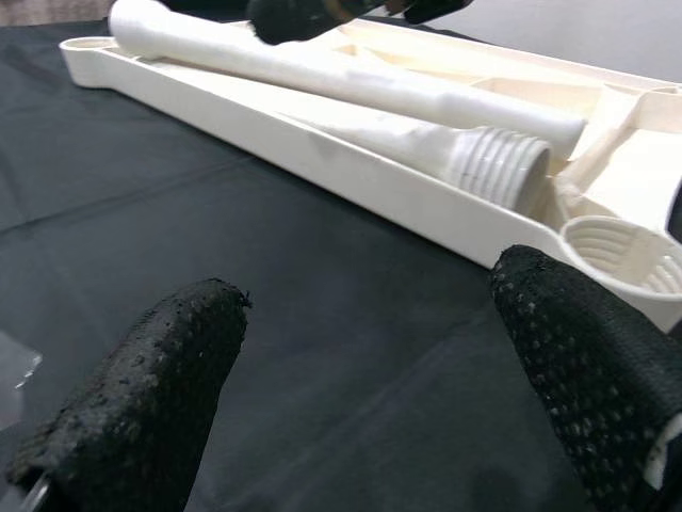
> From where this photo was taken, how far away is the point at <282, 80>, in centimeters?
Depth: 32.3 centimeters.
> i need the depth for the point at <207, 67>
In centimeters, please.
About 36.7 centimeters.
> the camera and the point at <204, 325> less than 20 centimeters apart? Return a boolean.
True
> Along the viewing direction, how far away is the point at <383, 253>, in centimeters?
Roughly 22.4 centimeters.
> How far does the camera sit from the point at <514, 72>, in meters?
About 0.409 meters.
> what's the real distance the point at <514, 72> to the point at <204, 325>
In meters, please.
Around 0.425 meters.
